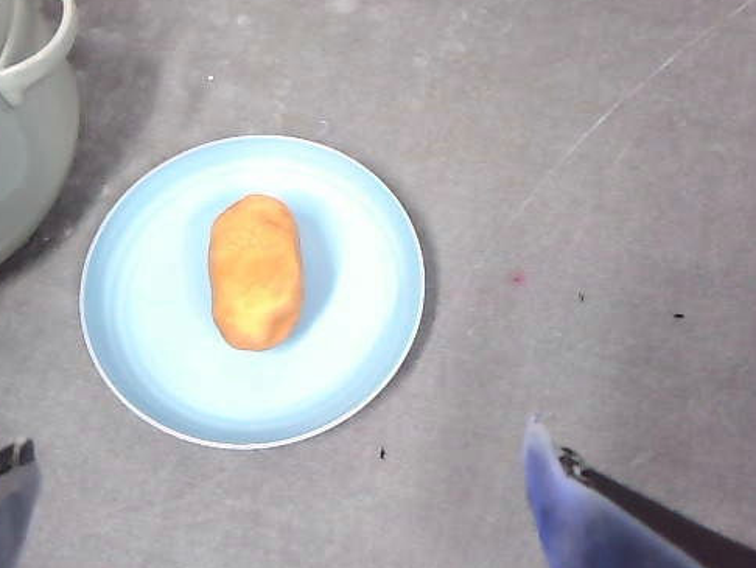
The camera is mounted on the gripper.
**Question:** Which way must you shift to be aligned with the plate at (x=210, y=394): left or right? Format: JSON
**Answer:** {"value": "left"}

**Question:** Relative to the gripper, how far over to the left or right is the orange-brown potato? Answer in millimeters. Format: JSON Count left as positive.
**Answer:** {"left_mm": 16}

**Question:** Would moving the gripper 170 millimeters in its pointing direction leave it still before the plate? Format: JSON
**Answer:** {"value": true}

